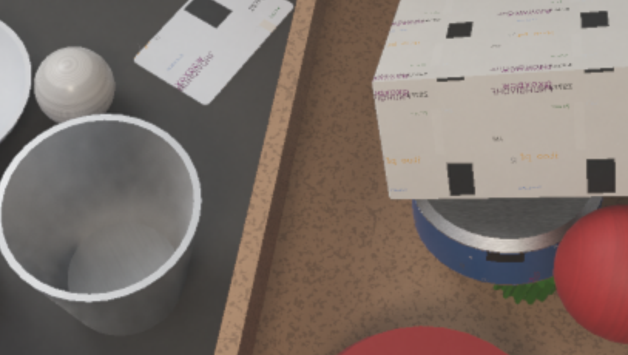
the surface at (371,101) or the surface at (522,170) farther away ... the surface at (371,101)
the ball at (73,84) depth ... 47 cm
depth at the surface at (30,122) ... 50 cm
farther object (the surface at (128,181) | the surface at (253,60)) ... the surface at (253,60)
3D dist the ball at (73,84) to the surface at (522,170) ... 23 cm
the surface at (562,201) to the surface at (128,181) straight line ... 20 cm
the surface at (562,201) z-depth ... 42 cm
